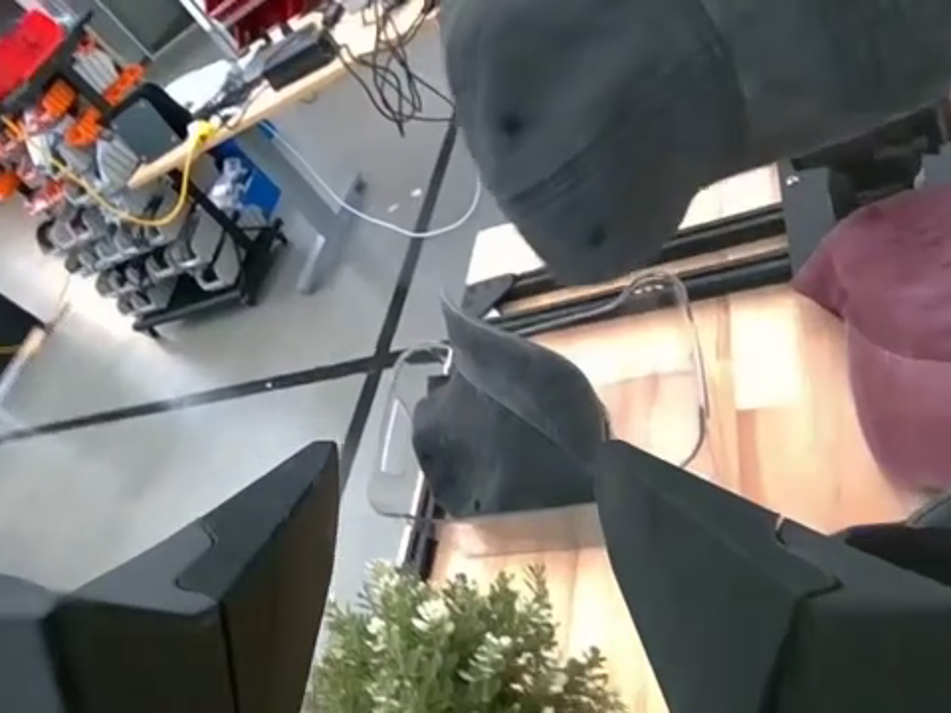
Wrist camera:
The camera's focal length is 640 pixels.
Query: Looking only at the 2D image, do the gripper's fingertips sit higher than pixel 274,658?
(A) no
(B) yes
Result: (B) yes
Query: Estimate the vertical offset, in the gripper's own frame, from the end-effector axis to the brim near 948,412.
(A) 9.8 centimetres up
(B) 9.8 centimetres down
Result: (B) 9.8 centimetres down
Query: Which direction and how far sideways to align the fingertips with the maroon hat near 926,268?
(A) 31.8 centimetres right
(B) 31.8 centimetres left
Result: (A) 31.8 centimetres right
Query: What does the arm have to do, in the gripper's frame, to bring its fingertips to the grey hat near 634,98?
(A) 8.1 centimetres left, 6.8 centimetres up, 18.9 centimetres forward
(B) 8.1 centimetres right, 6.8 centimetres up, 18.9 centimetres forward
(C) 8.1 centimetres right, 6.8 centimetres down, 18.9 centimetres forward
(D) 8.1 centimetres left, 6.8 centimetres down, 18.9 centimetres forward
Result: (B) 8.1 centimetres right, 6.8 centimetres up, 18.9 centimetres forward
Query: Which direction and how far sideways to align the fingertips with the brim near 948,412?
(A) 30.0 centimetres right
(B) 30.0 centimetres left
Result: (A) 30.0 centimetres right
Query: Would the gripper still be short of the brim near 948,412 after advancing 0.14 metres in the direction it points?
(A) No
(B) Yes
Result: (B) Yes
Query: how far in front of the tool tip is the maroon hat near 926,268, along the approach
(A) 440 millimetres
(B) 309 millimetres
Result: (B) 309 millimetres
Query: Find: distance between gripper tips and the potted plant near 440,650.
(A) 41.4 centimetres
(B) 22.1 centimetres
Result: (B) 22.1 centimetres
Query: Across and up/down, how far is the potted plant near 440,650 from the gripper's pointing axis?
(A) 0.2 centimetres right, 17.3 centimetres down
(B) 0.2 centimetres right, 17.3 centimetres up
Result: (A) 0.2 centimetres right, 17.3 centimetres down
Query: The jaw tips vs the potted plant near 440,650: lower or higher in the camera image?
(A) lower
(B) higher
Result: (B) higher
